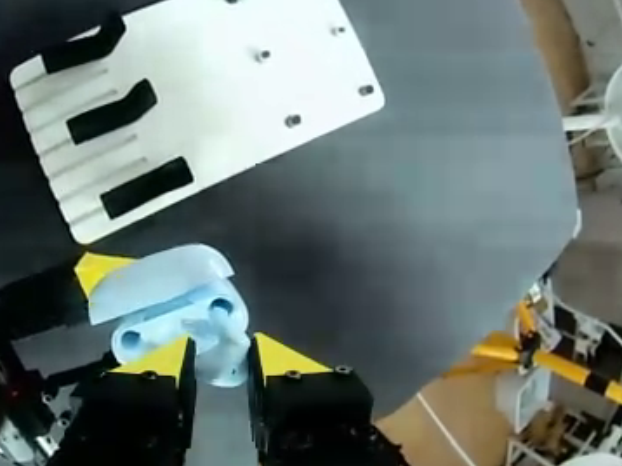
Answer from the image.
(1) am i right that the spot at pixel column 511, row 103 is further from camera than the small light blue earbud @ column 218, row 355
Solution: Yes.
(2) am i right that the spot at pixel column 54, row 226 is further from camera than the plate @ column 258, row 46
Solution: No.
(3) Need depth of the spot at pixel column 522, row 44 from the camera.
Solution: Around 434 millimetres.
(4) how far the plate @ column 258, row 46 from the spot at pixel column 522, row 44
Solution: Around 419 millimetres.
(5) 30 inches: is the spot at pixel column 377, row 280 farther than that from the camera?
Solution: No.
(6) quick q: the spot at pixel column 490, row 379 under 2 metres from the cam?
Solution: Yes.
